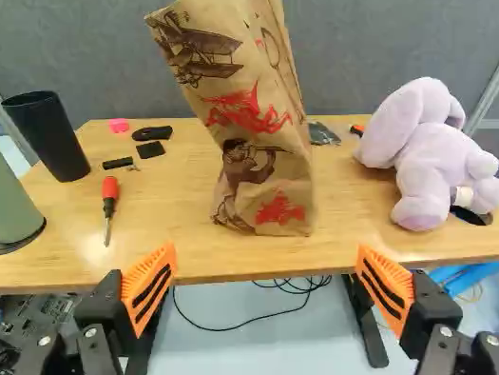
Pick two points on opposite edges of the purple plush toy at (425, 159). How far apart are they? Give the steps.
Physical size ≈ 23.4 cm
Edges: (385, 99), (455, 204)
Size in the image = √((455 - 385)² + (204 - 99)²) = 126 px
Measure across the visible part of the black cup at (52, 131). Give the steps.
Physical size ≈ 8.1 cm
Edges: (31, 146), (68, 121)
Size in the image = √((68 - 31)² + (146 - 121)²) = 45 px
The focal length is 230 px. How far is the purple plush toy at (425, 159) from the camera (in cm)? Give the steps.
Distance = focal length · physical size / size in the image = 230 · 23.4 / 126 = 42.7 cm
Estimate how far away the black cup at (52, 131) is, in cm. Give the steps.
Distance = focal length · physical size / size in the image = 230 · 8.1 / 45 = 41.4 cm
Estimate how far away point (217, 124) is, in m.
0.261
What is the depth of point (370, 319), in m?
0.892
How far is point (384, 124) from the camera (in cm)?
44.4
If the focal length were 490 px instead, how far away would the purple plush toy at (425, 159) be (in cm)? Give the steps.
Distance = focal length · physical size / size in the image = 490 · 23.4 / 126 = 91.0 cm
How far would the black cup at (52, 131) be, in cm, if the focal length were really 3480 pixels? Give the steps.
Distance = focal length · physical size / size in the image = 3480 · 8.1 / 45 = 626.4 cm
